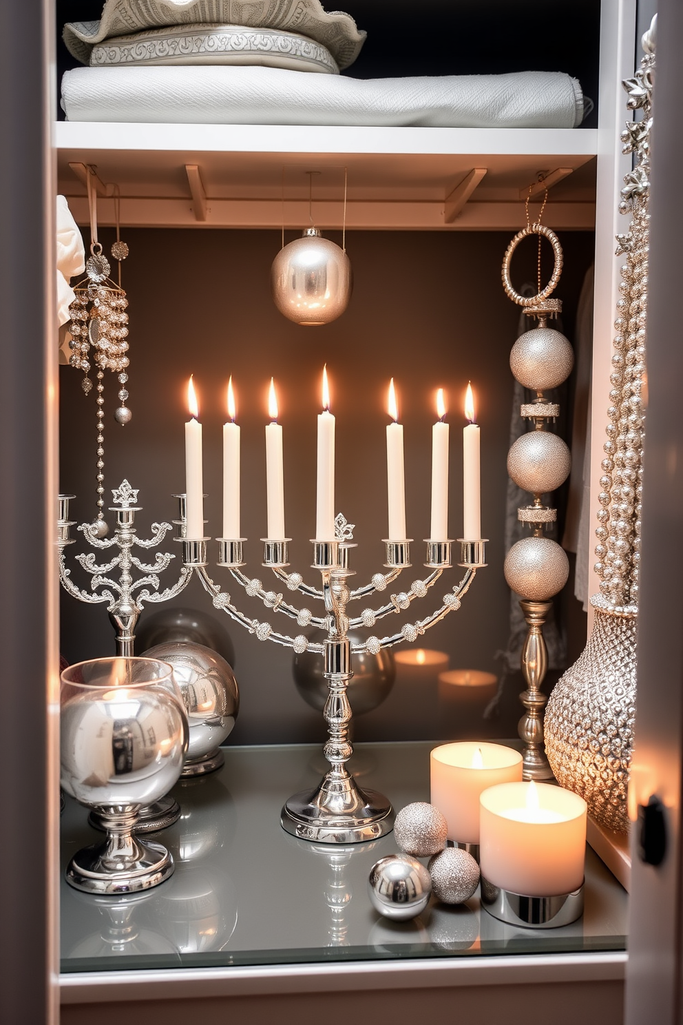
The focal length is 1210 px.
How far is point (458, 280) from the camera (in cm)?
118.4
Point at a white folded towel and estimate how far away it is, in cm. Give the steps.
Position in the image: (319, 100)
Edge pixels: (61, 96), (582, 104)
Size in the image = sqrt((582 - 61)**2 + (104 - 96)**2) = 521 px
Real size ~ 41.2 cm
Depth = focal length * real size / size in the image = 1210 * 41.2 / 521 = 95.7 cm
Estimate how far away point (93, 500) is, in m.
1.176
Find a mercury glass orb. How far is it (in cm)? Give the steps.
Position in the image: (120, 764)
Edge pixels: (118, 893), (120, 657)
Size in the image = sqrt((120 - 118)**2 + (893 - 657)**2) = 236 px
Real size ~ 17.4 cm
Depth = focal length * real size / size in the image = 1210 * 17.4 / 236 = 89.2 cm
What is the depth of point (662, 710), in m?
0.577
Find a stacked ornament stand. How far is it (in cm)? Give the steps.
Position in the image: (540, 479)
Edge pixels: (536, 778), (544, 204)
Size in the image = sqrt((544 - 536)**2 + (778 - 204)**2) = 574 px
Real size ~ 50.7 cm
Depth = focal length * real size / size in the image = 1210 * 50.7 / 574 = 106.9 cm
